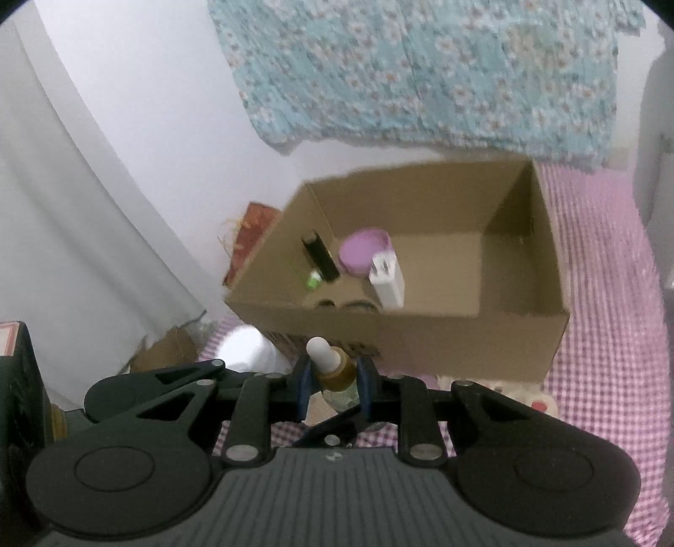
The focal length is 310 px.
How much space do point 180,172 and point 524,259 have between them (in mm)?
917

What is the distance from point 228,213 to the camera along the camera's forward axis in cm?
100.5

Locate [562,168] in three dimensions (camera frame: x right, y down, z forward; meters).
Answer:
(0.373, -0.194, 0.387)

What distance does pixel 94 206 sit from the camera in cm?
87.7

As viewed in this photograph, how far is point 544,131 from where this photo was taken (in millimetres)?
677

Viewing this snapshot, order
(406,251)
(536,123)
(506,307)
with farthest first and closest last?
(536,123) > (406,251) > (506,307)

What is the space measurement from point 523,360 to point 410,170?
0.829 ft

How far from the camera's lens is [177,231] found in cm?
85.8

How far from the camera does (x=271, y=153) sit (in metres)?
1.156

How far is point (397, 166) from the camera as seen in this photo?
1.179 ft

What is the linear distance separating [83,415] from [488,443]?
0.507 feet

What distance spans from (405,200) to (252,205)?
752 mm

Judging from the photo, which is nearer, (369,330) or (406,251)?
(369,330)

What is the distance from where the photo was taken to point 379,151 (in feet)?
3.393

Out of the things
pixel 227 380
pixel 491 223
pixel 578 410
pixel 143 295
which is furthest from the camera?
pixel 143 295

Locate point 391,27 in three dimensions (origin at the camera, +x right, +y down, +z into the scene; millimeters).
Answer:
(158, -717, 641)

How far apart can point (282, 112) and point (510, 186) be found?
978 millimetres

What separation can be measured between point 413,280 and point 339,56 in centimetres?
80.1

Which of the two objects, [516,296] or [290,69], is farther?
[290,69]

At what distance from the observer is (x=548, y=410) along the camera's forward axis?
214 millimetres

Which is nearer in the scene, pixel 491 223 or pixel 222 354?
pixel 222 354

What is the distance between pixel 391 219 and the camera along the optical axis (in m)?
0.426

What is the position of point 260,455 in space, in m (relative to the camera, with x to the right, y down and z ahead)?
(-0.015, 0.034, 0.056)
